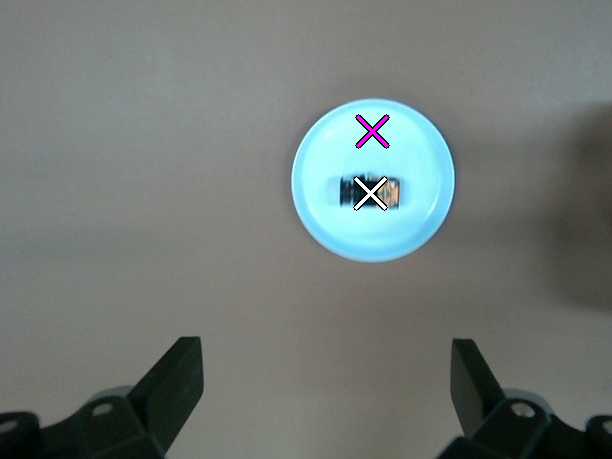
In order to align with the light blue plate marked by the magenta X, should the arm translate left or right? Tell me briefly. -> Right, that's it.
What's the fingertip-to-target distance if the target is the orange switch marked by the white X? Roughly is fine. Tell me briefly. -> About 32 cm.
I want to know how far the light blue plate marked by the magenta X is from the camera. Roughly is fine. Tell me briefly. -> 48 cm.
